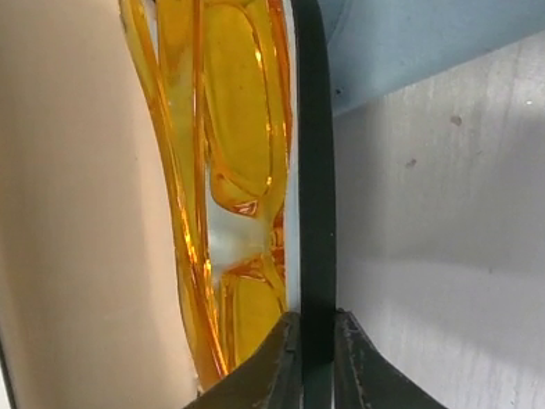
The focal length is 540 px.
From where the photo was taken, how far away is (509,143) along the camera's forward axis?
13.2 centimetres

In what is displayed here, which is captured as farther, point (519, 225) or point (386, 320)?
point (386, 320)

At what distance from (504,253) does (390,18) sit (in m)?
0.068

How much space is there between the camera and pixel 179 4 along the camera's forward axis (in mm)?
139

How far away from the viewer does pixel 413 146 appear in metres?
0.146

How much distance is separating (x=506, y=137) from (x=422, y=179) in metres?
0.025

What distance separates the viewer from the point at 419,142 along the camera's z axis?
0.145 m

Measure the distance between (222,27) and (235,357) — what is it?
0.292 ft

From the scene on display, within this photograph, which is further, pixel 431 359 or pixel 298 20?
pixel 431 359

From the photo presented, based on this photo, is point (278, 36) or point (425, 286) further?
point (425, 286)

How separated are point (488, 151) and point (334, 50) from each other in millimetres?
50

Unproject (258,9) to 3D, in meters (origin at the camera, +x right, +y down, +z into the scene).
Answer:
(-0.003, -0.045, 0.131)

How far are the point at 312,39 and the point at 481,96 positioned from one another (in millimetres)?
44

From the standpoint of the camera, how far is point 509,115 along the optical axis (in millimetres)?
131

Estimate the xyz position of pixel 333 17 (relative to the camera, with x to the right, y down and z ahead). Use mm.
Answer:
(17, -50, 149)

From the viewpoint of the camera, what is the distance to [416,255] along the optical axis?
0.499 ft

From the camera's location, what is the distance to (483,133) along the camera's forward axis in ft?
0.444

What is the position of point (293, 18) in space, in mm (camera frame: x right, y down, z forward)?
(5, -42, 127)

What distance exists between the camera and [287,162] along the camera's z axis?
135 mm

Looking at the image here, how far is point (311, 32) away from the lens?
132 mm

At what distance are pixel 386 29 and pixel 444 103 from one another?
0.024 m
